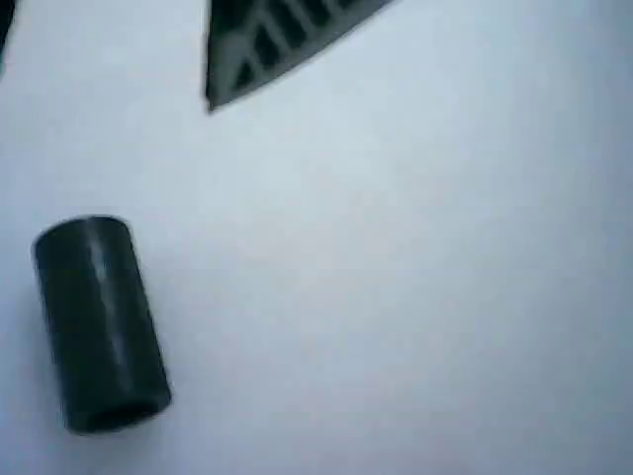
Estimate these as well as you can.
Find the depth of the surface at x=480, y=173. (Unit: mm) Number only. 219
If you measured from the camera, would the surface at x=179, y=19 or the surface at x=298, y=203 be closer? surface at x=179, y=19
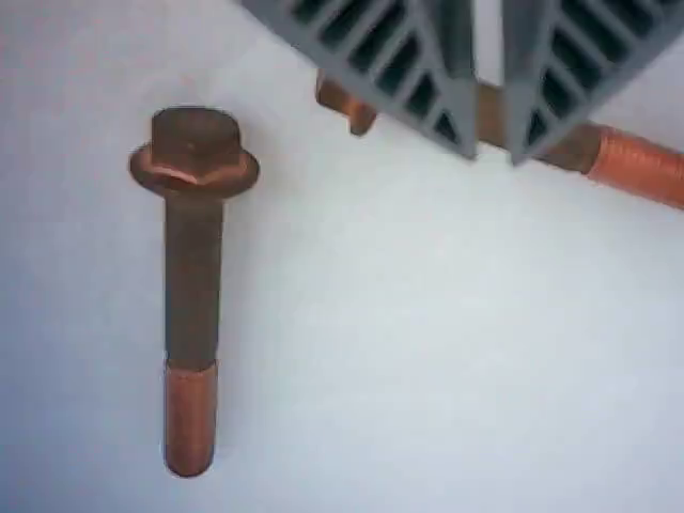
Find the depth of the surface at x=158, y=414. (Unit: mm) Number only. 176
